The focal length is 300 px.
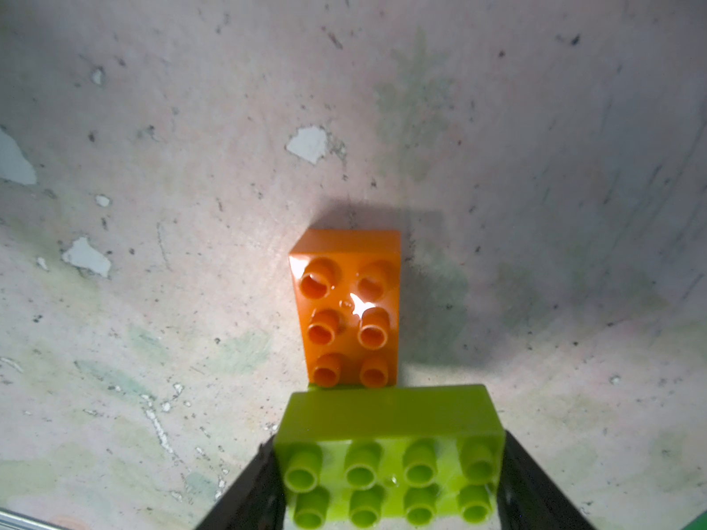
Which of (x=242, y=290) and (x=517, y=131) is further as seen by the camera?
(x=242, y=290)

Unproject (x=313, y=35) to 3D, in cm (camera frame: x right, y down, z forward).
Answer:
(-1.0, -5.7, 8.3)

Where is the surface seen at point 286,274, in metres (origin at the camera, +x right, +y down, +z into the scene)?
(-0.024, 0.004, 0.114)

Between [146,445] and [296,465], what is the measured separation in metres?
0.141

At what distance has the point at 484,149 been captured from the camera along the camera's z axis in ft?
0.286

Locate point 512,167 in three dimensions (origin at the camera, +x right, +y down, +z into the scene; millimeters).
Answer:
(49, -28, 88)

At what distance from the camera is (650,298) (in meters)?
0.098

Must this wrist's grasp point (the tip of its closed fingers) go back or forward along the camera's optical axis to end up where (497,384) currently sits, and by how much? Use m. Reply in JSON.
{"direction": "forward", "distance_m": 0.029}

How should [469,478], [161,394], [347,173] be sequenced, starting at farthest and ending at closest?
1. [161,394]
2. [347,173]
3. [469,478]

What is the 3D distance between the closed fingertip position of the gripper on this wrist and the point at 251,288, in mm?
71

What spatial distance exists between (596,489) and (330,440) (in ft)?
0.544

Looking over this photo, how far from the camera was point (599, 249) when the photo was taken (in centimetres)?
9.4

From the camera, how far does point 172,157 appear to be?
4.03 inches

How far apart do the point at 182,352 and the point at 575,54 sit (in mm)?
171

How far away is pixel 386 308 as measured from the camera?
0.090 metres

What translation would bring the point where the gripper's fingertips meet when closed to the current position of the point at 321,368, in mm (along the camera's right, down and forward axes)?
(-20, -21, 5)

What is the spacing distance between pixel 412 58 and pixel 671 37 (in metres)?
0.066

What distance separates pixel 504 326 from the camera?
11.0 cm

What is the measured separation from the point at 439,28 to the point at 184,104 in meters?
0.076

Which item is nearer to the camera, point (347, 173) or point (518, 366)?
point (347, 173)

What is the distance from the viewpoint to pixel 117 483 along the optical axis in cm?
18.9

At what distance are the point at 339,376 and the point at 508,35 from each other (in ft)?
0.341

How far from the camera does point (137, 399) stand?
0.505ft

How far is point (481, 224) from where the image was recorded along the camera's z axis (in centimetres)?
9.6

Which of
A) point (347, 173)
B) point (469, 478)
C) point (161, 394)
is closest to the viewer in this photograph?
point (469, 478)

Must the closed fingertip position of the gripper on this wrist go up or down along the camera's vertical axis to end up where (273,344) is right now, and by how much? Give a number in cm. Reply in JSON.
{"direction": "up", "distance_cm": 2.1}
